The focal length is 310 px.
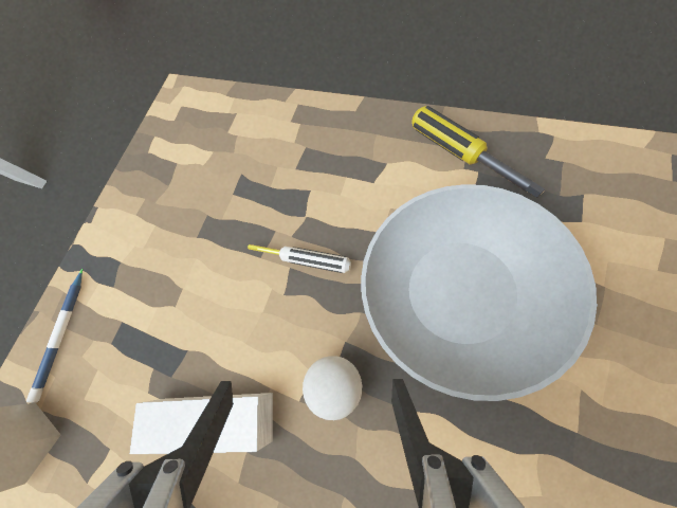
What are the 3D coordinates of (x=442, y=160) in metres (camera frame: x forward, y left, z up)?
(0.266, -0.089, 0.080)

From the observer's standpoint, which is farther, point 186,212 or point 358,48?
point 358,48

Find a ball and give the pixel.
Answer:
(332, 387)

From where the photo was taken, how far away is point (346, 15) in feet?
4.287

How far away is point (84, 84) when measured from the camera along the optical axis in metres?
1.537

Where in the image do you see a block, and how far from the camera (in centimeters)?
[180,416], 22.0 centimeters

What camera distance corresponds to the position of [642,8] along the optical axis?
3.378ft

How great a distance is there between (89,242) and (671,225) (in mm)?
498

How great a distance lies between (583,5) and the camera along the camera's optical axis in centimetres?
108.1

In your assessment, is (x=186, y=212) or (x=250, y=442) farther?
(x=186, y=212)

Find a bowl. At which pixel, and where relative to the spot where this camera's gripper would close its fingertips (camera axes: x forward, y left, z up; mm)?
[478,292], offset (72, -114, 39)

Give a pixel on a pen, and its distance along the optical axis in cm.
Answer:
[55, 341], 28.3 cm

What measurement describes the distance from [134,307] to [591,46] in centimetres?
146.2

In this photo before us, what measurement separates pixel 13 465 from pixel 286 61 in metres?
1.430

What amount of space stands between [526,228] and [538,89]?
3.588ft

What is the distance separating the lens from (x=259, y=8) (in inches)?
56.54

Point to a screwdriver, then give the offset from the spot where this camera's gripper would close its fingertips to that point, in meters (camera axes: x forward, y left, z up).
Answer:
(309, 258), offset (0.098, 0.011, 0.063)

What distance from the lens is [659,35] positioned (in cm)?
98.9

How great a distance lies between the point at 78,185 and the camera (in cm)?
132.4

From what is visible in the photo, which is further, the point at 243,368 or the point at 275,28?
the point at 275,28

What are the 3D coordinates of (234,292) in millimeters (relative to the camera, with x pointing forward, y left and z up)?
(269, 90, -33)

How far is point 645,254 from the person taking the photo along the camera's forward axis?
213mm
